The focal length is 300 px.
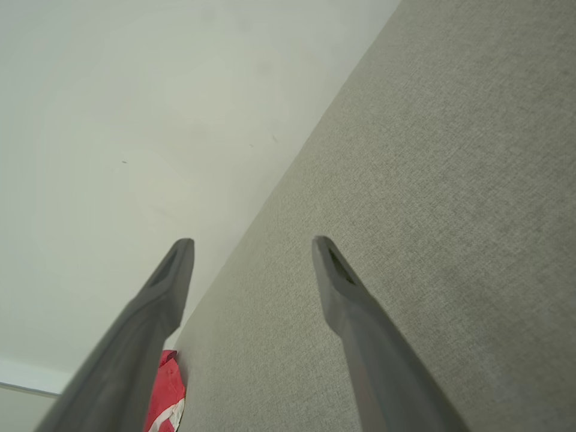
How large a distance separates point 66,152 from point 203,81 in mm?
319

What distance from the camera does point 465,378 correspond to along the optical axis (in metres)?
0.132

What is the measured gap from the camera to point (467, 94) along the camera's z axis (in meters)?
0.194

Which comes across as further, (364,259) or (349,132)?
(349,132)

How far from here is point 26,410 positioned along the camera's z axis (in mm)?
860

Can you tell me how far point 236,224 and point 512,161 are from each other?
1.948ft

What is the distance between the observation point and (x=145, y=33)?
475 mm

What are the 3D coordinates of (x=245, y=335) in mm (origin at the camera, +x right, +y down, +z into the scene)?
(-47, 133, 314)

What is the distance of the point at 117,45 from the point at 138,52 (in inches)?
1.40

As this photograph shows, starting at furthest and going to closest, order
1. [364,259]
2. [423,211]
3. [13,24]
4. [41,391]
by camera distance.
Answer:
[41,391] > [13,24] > [364,259] > [423,211]

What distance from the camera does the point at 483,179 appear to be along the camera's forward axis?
0.162 metres

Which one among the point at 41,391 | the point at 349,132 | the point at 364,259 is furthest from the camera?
the point at 41,391

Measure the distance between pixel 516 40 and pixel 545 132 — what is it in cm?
7.1

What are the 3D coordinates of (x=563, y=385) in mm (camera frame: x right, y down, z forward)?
(103, 63, 106)

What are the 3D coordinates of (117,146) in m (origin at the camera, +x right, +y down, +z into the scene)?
(-0.339, -0.139, 0.566)

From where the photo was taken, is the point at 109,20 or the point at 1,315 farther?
the point at 1,315

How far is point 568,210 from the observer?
0.126 metres

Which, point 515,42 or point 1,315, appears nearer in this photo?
point 515,42

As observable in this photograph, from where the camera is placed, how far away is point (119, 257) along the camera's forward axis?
0.719 meters

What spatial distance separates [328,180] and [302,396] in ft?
0.637

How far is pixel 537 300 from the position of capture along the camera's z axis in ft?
0.403

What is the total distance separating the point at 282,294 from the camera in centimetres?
28.0

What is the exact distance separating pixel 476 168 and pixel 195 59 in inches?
19.10
